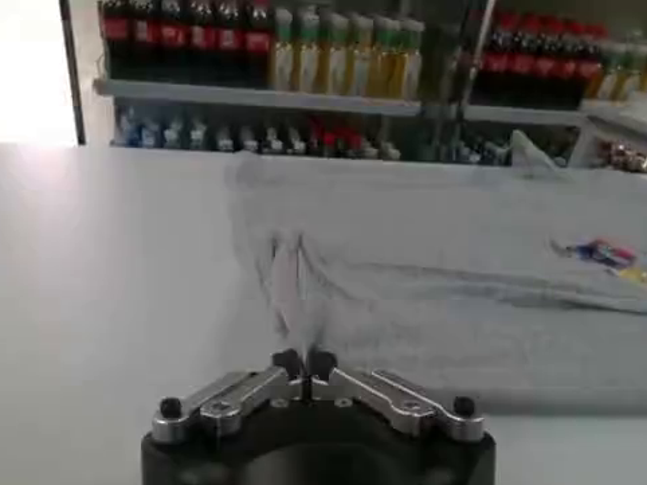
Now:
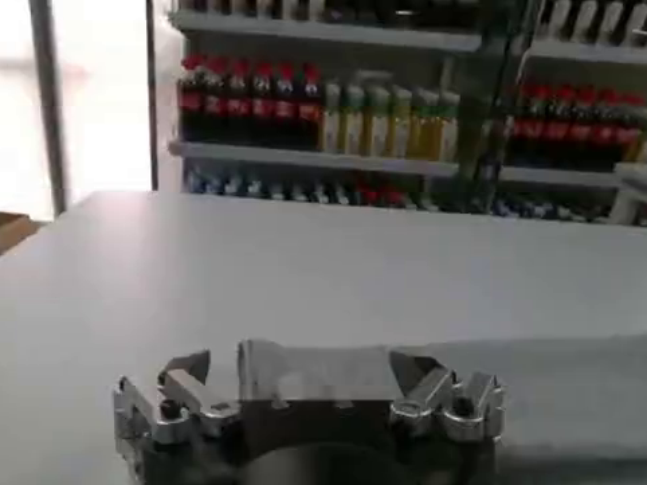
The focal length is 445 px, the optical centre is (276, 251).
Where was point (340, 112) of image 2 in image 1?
[293, 42]
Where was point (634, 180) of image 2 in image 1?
[598, 119]
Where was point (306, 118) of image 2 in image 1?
[255, 50]
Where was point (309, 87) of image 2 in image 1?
[257, 13]
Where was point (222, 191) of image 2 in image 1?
[160, 138]
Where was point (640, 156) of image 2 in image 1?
[600, 92]
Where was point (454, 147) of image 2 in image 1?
[416, 83]
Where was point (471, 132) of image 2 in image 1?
[435, 66]
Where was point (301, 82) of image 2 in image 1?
[247, 6]
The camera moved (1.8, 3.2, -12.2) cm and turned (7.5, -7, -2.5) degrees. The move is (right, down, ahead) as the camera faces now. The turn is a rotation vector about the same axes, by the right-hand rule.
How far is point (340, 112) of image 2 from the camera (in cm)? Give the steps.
In image 1: (293, 42)
Lens distortion: small
Corrected for the turn = (293, 42) rotated by (-7.5, 7, 2.5) degrees = (353, 109)
Parallax in x = 353 − 340 = 13 px
Pixels from centre = 353 − 276 = 77 px
Depth = (focal length × move right − pixels from centre × move ahead) / parallax = (445 × 1.8 − 77 × (-12.2)) / 13 = (801 − (-939.4)) / 13 = 1740.4 / 13 = 133.9 cm
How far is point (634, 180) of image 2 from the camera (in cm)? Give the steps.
In image 1: (598, 119)
Lens distortion: small
Corrected for the turn = (598, 119) rotated by (-7.5, 7, 2.5) degrees = (683, 186)
Parallax in x = 683 − 634 = 49 px
Pixels from centre = 683 − 276 = 407 px
Depth = (focal length × move right − pixels from centre × move ahead) / parallax = (445 × 1.8 − 407 × (-12.2)) / 49 = (801 − (-4965.4)) / 49 = 5766.4 / 49 = 117.7 cm
